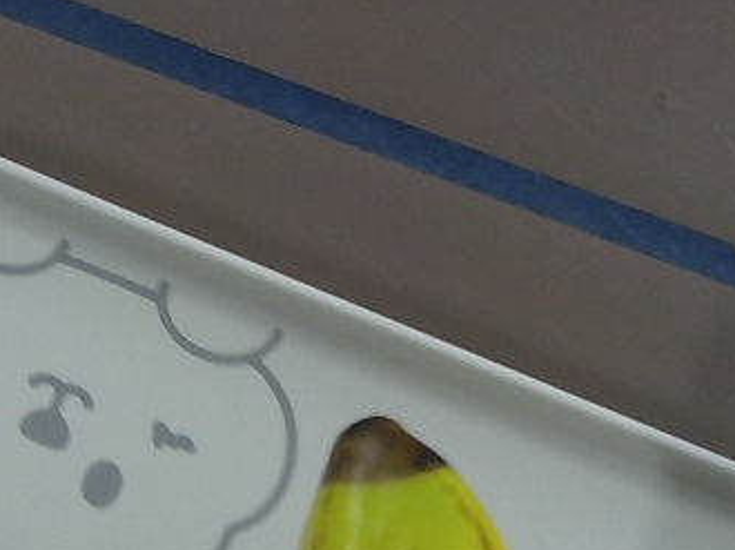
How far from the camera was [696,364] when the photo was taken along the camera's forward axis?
25.1 centimetres

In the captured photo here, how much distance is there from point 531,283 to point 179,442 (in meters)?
0.092

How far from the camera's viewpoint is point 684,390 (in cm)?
25.0

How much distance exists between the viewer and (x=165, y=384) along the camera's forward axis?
24.4 centimetres

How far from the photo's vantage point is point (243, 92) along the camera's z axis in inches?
10.01

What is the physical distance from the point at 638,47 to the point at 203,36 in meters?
0.108

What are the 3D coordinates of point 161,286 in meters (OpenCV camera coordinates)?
(-0.049, 0.003, 0.246)

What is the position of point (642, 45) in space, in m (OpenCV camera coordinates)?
(0.069, -0.057, 0.259)

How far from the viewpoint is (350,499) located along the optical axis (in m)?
0.142

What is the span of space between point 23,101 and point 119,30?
0.029 metres

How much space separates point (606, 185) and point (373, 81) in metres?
0.063

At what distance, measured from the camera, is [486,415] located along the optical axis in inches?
9.68

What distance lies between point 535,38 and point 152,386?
0.415ft

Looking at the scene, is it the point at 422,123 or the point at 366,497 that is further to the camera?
the point at 422,123

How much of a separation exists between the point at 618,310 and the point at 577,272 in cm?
1.3

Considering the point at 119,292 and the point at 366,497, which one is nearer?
the point at 366,497

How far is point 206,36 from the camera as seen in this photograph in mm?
255

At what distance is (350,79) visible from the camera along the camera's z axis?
0.837ft

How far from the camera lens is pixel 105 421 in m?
0.243

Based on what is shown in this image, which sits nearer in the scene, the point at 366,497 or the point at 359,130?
the point at 366,497

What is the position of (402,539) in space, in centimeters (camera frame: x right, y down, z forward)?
(0.5, 3.6, 13.9)
